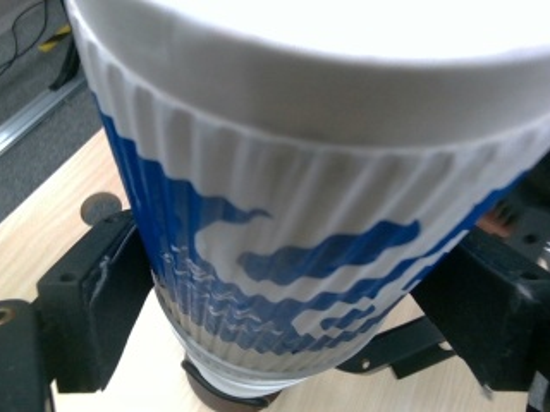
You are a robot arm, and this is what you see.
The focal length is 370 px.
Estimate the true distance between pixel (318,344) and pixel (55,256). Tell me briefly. Going straight from pixel (318,344) to pixel (55,256) covers 0.420 m.
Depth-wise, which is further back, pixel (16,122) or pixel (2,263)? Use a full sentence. Of pixel (16,122) and pixel (2,263), the camera is farther from pixel (16,122).
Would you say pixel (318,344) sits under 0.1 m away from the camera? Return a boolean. True
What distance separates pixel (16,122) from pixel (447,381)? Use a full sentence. The actual distance between pixel (16,122) and pixel (447,381) is close to 1.448 m.
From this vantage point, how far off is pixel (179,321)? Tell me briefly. The camera's distance to pixel (179,321) comes out to 0.086 m.
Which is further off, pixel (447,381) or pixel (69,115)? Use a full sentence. Of pixel (447,381) and pixel (69,115), the more remote from the camera is pixel (69,115).
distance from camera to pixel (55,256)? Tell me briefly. Pixel (55,256) is at a depth of 0.406 m.
